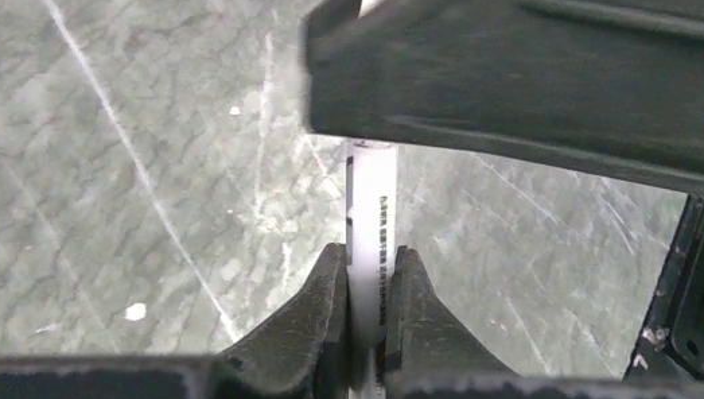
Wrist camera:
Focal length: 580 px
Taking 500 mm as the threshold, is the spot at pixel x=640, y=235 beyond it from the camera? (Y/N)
N
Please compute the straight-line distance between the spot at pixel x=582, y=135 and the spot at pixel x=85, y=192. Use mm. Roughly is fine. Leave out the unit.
208
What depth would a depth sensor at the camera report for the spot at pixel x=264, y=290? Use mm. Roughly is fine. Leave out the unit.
254
